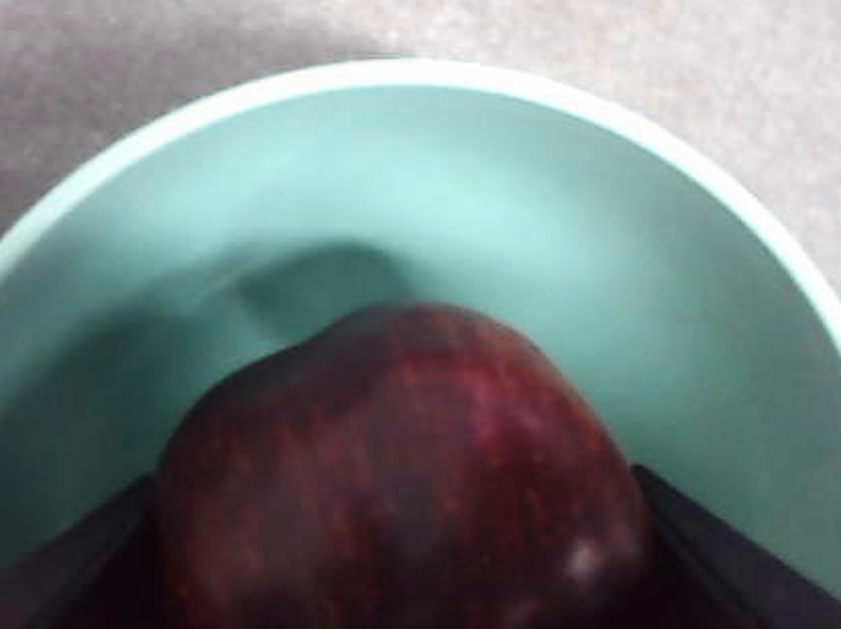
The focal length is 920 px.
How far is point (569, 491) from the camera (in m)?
0.102
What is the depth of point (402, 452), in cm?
9.9
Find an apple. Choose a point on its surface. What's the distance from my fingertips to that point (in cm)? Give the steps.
Where the fingertips would meet: at (405, 498), depth: about 12.3 cm
Apple: at (408, 534), depth: about 9.5 cm
Ahead = object depth - fingertip depth = 9.5 - 12.3 = -2.8 cm
Right of the fingertips: about 0.0 cm
Down from the fingertips: about -0.3 cm
Distance = sqrt(ahead^2 + right^2 + down^2) = sqrt((-2.8)^2 + 0.0^2 + (-0.3)^2) = 2.8 cm
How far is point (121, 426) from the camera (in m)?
0.147
